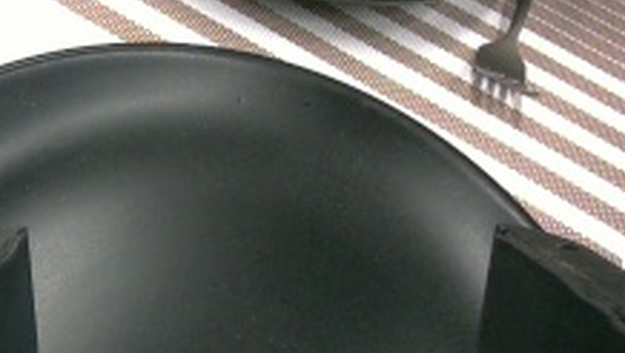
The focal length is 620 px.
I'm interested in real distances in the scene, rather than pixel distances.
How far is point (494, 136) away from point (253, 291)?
0.457ft

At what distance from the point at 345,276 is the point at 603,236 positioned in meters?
0.124

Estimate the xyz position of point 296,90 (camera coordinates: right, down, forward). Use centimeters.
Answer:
(-0.6, -2.5, 19.0)

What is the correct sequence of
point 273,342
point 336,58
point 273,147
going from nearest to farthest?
point 273,342 → point 273,147 → point 336,58

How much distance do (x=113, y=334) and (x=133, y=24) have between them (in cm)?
12.9

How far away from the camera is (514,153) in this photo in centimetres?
26.3

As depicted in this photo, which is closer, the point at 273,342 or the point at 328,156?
the point at 273,342

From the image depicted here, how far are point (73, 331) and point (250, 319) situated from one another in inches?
1.81

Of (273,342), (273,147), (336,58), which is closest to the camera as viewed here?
(273,342)

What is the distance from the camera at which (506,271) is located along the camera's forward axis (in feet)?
0.320

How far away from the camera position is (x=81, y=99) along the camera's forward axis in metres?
0.166

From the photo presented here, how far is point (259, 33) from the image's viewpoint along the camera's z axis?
25.1 centimetres

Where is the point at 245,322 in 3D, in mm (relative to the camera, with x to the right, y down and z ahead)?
(-18, 38, 160)

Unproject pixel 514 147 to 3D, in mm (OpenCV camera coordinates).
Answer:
(78, -11, 266)

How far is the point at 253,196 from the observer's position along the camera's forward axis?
0.181m

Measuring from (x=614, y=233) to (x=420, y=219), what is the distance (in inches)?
4.19

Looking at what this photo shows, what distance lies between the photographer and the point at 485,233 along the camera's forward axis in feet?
0.620

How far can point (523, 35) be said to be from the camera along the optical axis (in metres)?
0.312

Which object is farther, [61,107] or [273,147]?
[273,147]

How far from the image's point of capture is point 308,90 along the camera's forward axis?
0.627 ft

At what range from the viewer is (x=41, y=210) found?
6.02 inches

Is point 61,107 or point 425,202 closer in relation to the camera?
point 61,107

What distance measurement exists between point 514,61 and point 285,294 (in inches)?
6.99
